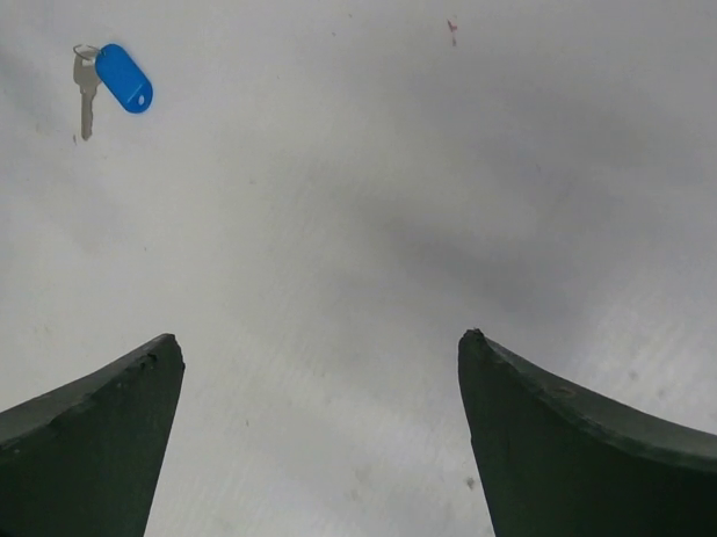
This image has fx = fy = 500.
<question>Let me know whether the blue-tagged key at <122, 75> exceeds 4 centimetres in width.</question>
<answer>No.</answer>
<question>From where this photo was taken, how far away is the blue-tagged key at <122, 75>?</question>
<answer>Roughly 28.9 centimetres from the viewpoint.</answer>
